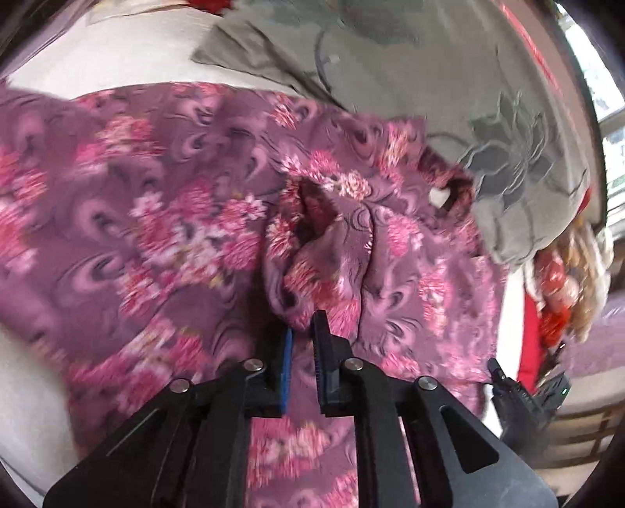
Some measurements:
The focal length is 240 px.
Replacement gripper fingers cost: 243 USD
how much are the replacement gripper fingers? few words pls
243 USD
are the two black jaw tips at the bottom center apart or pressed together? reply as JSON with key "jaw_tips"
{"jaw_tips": "apart"}
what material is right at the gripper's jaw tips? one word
Fabric
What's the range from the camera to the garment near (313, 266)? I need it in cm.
About 11.1 centimeters.
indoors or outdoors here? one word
Indoors
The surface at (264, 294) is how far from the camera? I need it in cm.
Estimated at 11.0 centimeters.
